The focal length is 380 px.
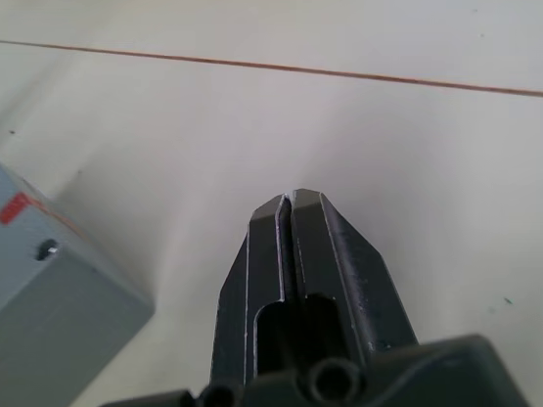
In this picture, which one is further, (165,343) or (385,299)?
(165,343)

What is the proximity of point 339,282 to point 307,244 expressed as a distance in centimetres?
1.1

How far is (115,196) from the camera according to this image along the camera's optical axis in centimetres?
17.4

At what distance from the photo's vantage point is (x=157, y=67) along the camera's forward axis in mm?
222

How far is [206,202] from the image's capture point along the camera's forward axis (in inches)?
6.02

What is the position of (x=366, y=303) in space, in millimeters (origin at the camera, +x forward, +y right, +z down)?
(61, 15, 16)

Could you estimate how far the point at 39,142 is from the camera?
0.724 ft

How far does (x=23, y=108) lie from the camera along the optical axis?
9.76 inches

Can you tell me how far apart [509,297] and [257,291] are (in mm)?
90

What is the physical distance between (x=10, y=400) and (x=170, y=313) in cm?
5.1

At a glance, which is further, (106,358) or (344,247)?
(106,358)

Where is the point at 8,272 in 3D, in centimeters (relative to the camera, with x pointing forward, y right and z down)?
(9.7, -6.9, 1.8)

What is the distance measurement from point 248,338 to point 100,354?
87 mm

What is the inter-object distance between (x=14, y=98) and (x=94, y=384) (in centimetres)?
22.3

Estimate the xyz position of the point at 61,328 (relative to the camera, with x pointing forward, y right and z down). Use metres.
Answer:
(0.110, -0.062, 0.037)

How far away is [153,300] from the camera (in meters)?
0.14

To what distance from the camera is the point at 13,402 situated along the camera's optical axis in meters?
0.11

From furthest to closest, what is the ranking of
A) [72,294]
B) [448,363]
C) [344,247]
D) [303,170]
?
[303,170], [72,294], [344,247], [448,363]

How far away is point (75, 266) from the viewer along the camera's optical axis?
103mm

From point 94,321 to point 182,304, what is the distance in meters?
0.03

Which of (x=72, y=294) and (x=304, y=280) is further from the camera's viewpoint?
(x=72, y=294)

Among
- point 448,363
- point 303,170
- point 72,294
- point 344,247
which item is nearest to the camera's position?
point 448,363

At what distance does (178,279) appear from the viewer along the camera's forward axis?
0.455 ft
